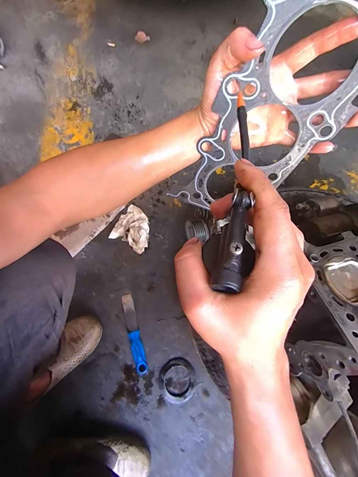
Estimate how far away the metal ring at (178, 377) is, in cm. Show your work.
Edges: (178, 357), (178, 404)
Physical size ≈ 12.3 cm
Size in the image = 404 - 357 = 47 px
Focal length ≈ 220 px
Distance = focal length × physical size / size in the image = 220 × 12.3 / 47 = 57.6 cm
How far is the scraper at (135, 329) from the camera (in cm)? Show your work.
Edges: (125, 294), (143, 375)
Physical size ≈ 22.7 cm
Size in the image = √((143 - 125)² + (375 - 294)²) = 83 px
Distance = focal length × physical size / size in the image = 220 × 22.7 / 83 = 60.2 cm
